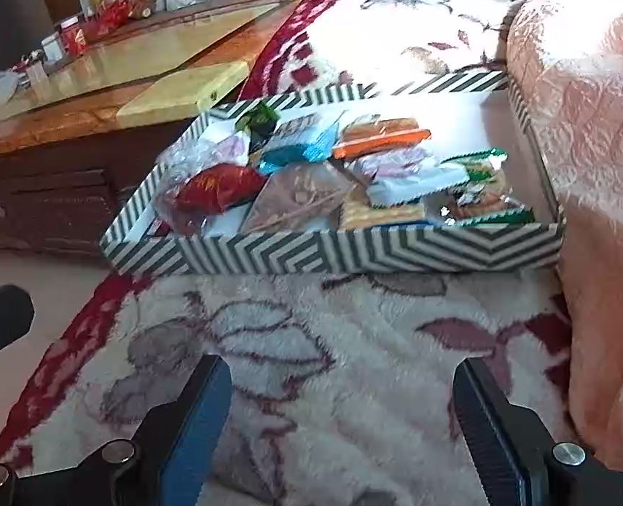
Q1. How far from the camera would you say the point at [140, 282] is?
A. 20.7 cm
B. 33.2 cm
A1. B

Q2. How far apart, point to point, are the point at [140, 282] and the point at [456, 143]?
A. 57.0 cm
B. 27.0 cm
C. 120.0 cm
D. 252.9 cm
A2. B

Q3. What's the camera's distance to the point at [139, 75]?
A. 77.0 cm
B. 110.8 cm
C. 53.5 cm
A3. A

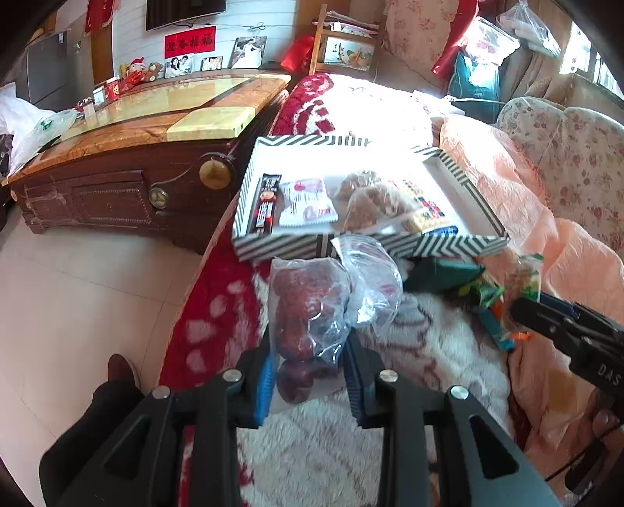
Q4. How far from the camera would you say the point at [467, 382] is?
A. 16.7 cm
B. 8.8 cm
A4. A

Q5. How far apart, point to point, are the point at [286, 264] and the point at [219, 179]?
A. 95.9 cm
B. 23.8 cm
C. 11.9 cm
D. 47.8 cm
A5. D

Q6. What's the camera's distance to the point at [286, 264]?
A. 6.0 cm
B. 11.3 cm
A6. B

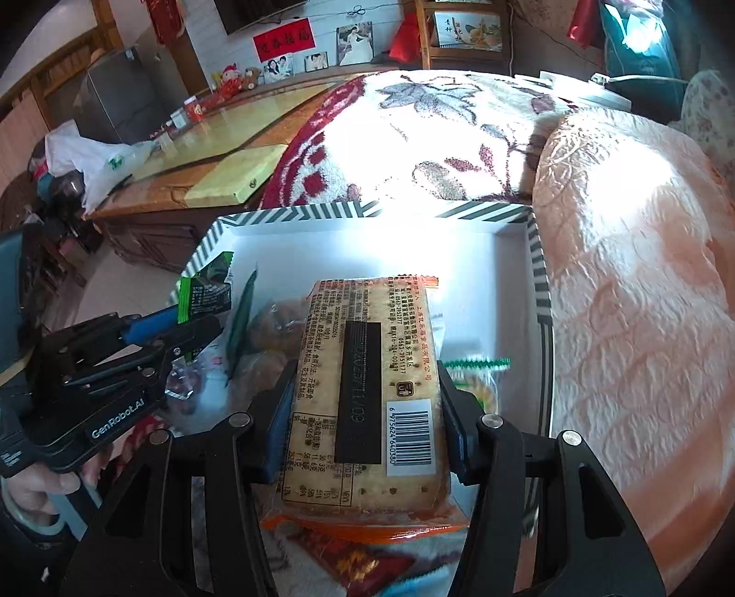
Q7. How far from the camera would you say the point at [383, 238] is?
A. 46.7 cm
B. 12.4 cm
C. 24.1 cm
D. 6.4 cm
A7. C

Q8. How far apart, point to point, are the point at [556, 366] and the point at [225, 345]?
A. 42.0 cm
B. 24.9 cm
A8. B

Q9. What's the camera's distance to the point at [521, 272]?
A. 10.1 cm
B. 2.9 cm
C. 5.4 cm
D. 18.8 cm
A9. D

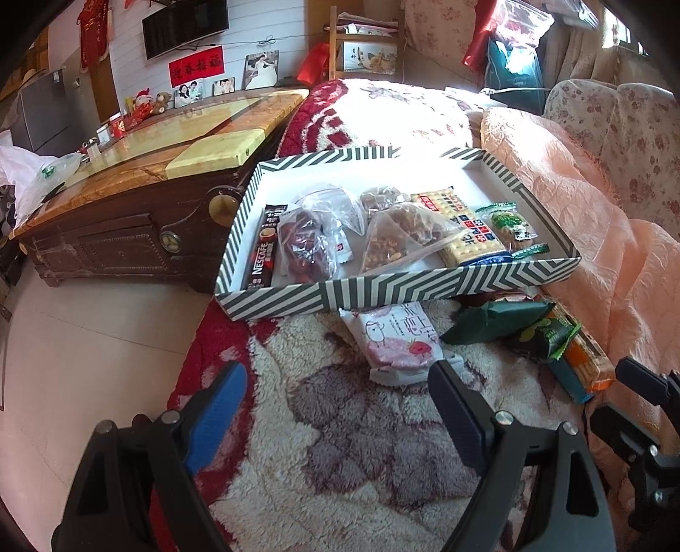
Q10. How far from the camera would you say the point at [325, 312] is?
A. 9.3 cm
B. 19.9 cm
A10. B

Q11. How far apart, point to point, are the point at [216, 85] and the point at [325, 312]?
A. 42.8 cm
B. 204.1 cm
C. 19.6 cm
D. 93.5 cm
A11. B

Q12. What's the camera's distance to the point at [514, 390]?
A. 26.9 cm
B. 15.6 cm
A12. B

